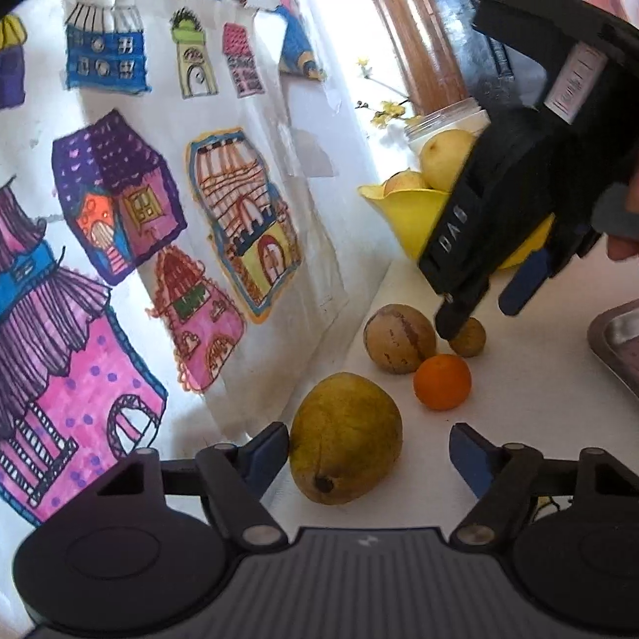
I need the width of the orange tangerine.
approx. 35 mm
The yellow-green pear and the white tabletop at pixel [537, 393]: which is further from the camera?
the white tabletop
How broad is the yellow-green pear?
approx. 59 mm
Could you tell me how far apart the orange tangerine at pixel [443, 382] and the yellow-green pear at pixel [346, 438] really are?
approx. 75 mm
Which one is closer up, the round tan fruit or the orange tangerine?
the orange tangerine
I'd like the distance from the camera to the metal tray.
approx. 199 mm
